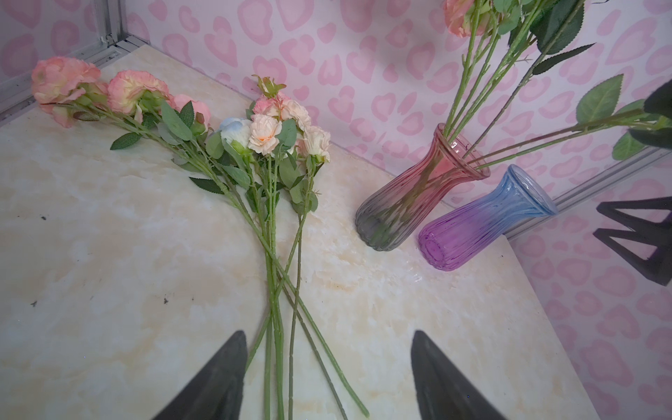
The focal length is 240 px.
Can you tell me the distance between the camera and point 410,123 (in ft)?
1.926

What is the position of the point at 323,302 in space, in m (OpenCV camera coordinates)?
(-0.006, 0.125, 0.339)

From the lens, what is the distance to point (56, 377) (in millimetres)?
189

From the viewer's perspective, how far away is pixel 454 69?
19.72 inches

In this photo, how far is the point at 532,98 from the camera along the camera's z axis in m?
0.534

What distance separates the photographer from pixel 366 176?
1.906 feet

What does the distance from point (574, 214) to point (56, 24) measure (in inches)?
49.38

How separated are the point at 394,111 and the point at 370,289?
15.69 inches

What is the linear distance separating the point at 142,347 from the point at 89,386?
0.129ft

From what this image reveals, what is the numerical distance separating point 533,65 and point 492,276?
0.481 metres

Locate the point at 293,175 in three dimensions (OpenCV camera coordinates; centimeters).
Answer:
(-5.9, -5.5, 40.9)

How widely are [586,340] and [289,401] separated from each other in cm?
79.8

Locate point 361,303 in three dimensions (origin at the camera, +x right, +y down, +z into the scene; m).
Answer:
(0.053, 0.138, 0.370)

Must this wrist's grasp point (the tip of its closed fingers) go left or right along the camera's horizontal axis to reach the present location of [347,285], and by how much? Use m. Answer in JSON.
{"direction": "right", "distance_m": 0.032}

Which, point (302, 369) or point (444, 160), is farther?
point (444, 160)

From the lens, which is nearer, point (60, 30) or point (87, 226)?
point (87, 226)

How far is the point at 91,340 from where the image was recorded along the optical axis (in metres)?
0.210

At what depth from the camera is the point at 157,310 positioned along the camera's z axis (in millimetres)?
244

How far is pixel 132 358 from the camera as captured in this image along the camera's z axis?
216 mm

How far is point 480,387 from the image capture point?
39.3 cm

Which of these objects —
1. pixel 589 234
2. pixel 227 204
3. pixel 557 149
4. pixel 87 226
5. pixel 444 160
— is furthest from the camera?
pixel 589 234

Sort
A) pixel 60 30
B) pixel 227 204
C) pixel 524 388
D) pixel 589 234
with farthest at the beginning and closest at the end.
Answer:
1. pixel 589 234
2. pixel 524 388
3. pixel 60 30
4. pixel 227 204

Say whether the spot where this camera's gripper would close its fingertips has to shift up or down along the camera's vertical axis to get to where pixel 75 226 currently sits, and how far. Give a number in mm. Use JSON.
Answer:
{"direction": "up", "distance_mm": 34}

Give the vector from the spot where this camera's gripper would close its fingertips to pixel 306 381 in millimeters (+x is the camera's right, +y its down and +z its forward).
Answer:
(-23, 136, 180)

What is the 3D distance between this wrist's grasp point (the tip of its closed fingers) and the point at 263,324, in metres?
0.219

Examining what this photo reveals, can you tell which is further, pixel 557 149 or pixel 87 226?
pixel 557 149

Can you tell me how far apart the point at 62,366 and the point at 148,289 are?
76mm
